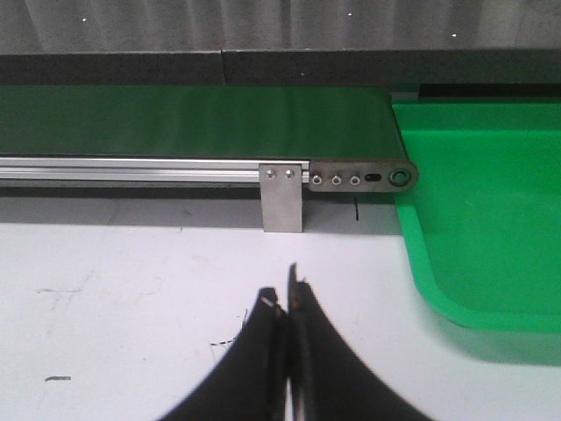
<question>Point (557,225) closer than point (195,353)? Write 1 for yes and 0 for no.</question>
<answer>0</answer>
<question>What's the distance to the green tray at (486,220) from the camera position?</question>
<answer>roughly 0.369 meters</answer>
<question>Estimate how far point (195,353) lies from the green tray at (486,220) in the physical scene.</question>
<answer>roughly 0.261 meters</answer>
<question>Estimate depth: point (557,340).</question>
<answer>roughly 0.275 meters</answer>
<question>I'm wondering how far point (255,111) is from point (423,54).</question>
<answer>roughly 0.201 meters</answer>
